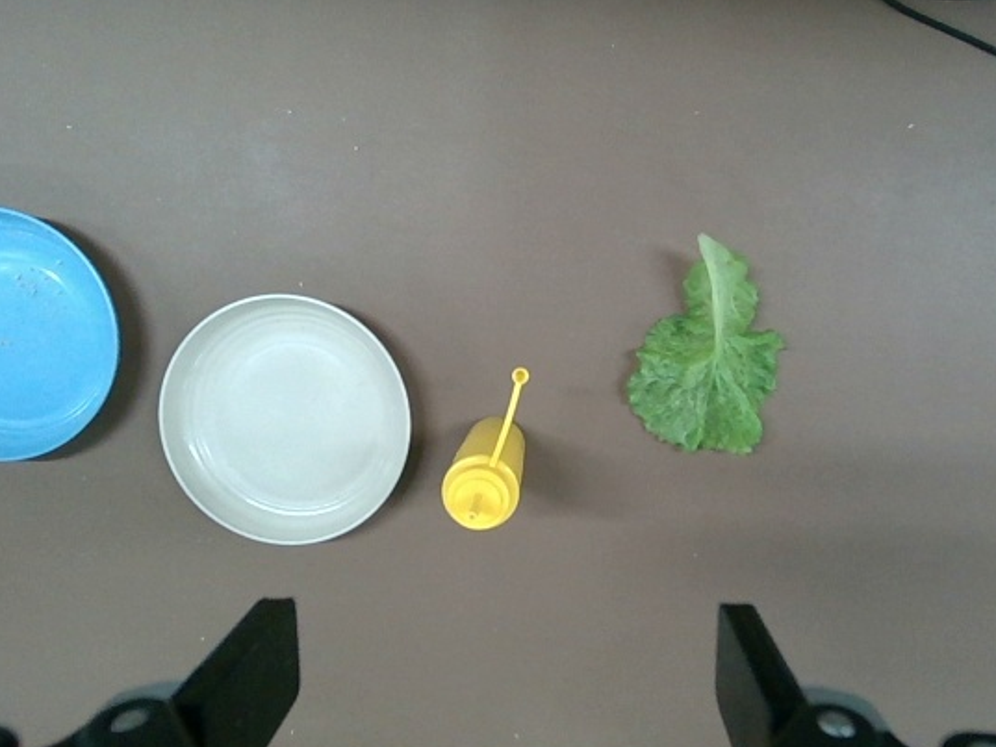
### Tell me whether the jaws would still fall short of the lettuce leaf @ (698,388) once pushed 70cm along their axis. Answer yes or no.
No

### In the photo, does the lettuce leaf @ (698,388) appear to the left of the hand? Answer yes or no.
No

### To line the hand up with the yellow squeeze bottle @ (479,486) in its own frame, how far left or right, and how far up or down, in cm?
3.6cm to the left, then 4.8cm down

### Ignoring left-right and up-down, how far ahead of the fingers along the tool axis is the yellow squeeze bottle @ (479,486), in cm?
26.4cm

